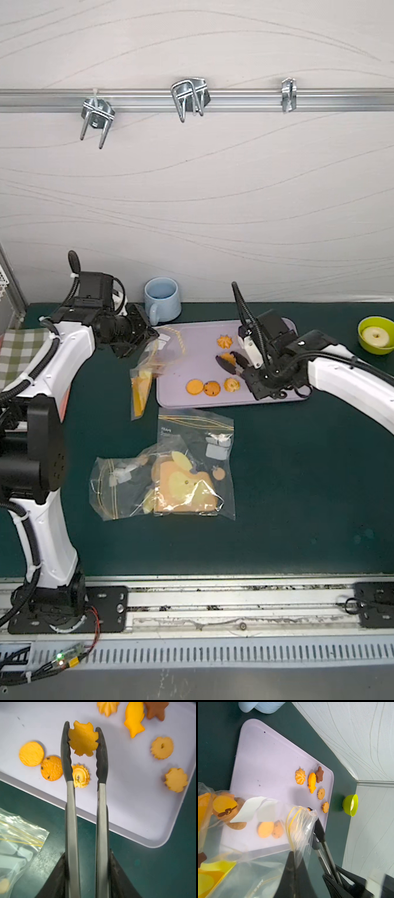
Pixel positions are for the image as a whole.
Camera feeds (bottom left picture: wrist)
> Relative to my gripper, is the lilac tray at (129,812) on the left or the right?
right
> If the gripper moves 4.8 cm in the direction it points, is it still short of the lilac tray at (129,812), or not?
yes
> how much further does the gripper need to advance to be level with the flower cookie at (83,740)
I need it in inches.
3 in
